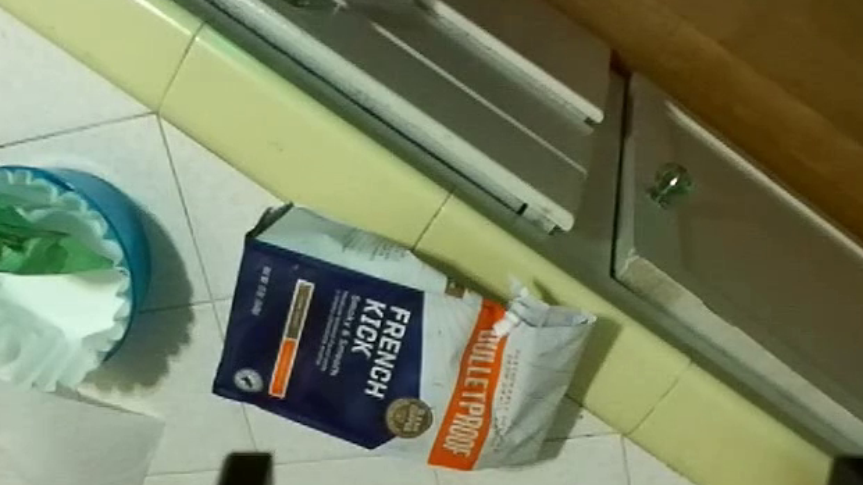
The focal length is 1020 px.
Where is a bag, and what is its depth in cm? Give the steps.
Position in the image: (421, 370)
Edges: (234, 292), (558, 408)
Apparent span = √((558 − 234)² + (408 − 292)²) = 344 px
True span ≈ 17.2 cm
Depth = focal length × true span ÷ apparent span = 1020 × 17.2 ÷ 344 = 51.0 cm
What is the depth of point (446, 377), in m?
0.500
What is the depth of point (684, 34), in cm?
130.2
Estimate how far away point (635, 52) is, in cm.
132.3
